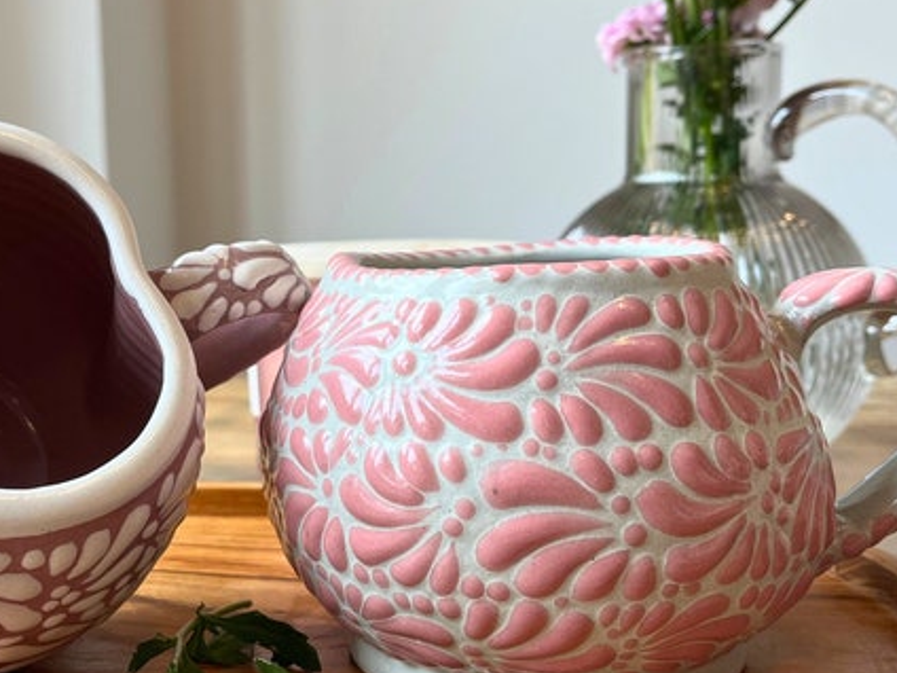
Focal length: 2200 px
depth of the ribbed glass vase @ (733, 193): 624 millimeters
